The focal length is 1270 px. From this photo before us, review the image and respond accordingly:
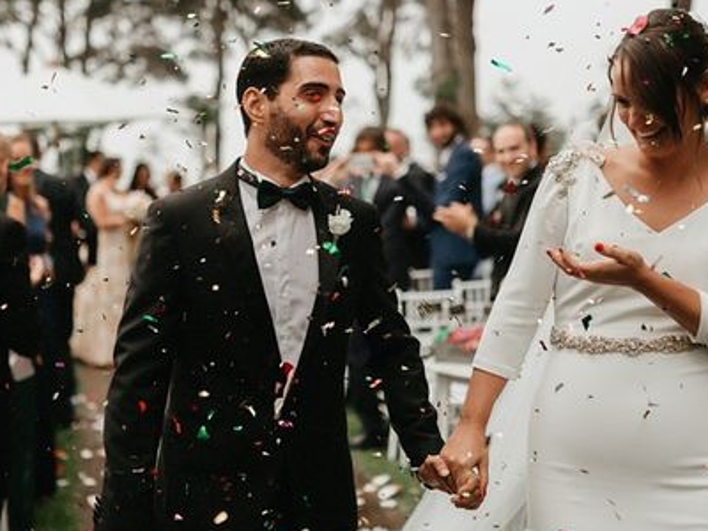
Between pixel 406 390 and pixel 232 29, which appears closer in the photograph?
pixel 406 390

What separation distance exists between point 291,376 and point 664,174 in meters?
1.03

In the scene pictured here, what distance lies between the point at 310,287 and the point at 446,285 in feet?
21.7

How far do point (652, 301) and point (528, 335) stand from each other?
0.40 m

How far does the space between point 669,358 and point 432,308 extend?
5.76 metres

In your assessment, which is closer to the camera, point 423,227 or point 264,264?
point 264,264

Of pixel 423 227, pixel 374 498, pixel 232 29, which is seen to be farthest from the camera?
pixel 232 29

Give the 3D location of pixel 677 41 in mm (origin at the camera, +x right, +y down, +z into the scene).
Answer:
(759, -527, 3012)

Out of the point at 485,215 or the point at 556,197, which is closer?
the point at 556,197

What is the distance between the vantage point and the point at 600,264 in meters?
2.75

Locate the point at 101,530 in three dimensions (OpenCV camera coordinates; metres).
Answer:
(-0.60, 0.63, 3.02)

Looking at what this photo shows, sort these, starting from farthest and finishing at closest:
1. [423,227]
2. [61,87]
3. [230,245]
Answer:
[61,87] > [423,227] > [230,245]

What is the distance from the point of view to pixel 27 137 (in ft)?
28.4

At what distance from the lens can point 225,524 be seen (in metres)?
3.02

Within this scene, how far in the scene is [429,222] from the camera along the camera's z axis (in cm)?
943

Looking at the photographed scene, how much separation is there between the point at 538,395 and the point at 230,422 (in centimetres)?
78

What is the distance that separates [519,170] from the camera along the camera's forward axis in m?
6.60

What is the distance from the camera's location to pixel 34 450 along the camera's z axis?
7.52 metres

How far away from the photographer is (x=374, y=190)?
9.63m

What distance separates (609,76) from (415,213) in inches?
251

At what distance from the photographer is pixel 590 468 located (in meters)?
3.08

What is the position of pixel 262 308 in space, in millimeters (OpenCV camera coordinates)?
(-218, 104, 3031)

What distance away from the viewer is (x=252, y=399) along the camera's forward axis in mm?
3046
